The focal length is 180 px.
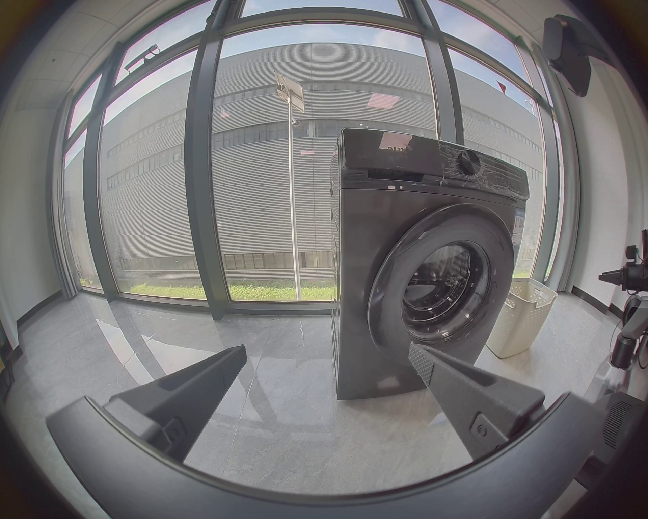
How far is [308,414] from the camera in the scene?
0.496 meters

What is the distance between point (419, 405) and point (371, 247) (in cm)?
64.3

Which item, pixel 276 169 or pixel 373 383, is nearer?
pixel 373 383

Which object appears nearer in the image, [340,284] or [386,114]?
[340,284]

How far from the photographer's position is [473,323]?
44.3cm

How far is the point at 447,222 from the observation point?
1.130ft

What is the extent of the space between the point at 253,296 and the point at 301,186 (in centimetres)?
78.3

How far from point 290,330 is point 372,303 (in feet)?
2.403

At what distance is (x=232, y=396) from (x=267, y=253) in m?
0.773

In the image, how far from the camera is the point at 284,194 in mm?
933

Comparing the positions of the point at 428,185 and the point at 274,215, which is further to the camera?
the point at 274,215

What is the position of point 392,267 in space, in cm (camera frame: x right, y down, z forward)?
(13.8, 1.7, 34.1)

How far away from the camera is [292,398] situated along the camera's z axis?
1.830 feet

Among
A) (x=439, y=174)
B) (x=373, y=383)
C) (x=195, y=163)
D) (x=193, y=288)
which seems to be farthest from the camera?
(x=193, y=288)

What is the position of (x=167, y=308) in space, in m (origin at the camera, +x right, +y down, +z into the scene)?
(-1.258, 0.401, 1.084)

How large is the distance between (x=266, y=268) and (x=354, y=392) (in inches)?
32.90

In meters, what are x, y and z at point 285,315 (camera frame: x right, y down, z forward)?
(-0.250, 0.369, 1.090)

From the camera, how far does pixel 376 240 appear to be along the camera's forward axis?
1.155 ft

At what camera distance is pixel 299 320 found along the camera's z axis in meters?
1.046

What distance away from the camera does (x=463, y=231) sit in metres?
0.353

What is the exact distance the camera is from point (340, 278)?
384mm

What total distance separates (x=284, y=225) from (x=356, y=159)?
75.2 centimetres

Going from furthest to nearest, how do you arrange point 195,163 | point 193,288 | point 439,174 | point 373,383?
point 193,288, point 195,163, point 373,383, point 439,174
